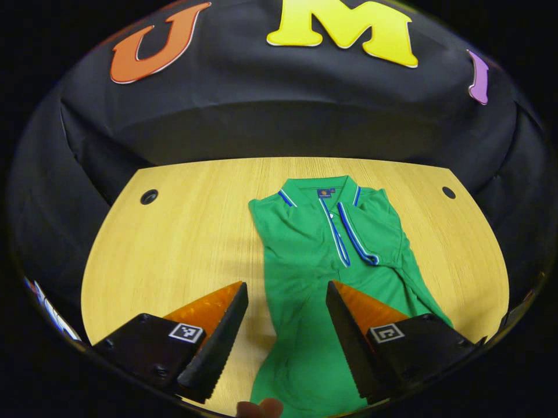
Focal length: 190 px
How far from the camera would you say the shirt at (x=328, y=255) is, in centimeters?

27.5cm

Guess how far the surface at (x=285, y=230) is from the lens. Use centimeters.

31.0cm

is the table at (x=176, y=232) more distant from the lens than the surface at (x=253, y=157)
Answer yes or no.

no

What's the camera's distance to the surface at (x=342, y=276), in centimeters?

25.0cm

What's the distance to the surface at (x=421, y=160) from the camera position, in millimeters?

438mm

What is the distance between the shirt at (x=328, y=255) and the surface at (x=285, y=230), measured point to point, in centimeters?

8.5cm

